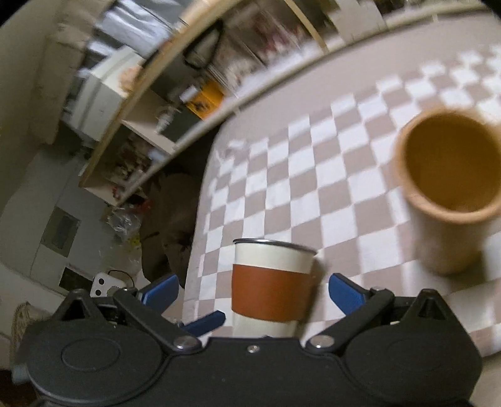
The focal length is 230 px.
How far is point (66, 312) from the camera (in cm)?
6.0
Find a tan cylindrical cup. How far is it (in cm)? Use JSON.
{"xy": [272, 277], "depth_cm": 18.6}
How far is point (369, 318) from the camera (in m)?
0.07
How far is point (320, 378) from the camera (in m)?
0.04
